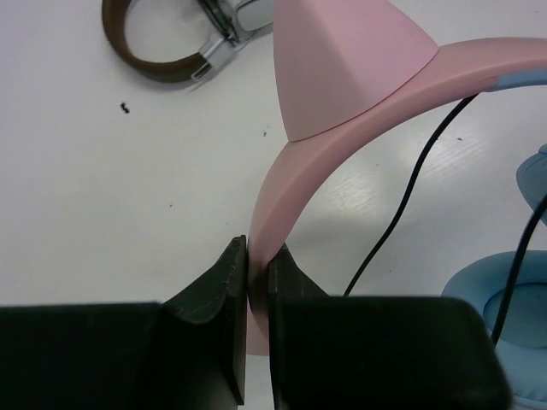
- point (x=252, y=283) vs point (x=264, y=150) closest: Point (x=252, y=283).
- distance to point (x=432, y=240) minus distance to point (x=385, y=114): 9.7 in.
- point (x=384, y=105) depth estimate: 3.4 in.
- point (x=102, y=234) z-depth: 14.2 in.
- sensor-to-point (x=214, y=295) distance: 3.3 in.
- point (x=102, y=234) ↔ point (x=432, y=240) distance: 13.5 in.
